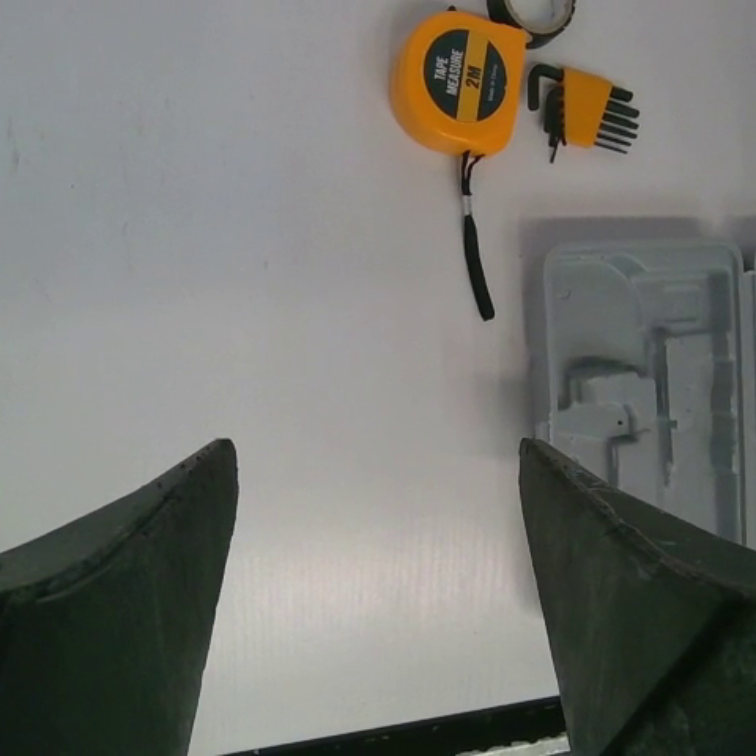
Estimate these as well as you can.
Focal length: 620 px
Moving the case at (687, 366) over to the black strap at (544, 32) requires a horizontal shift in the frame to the left.
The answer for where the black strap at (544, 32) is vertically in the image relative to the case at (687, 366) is up.
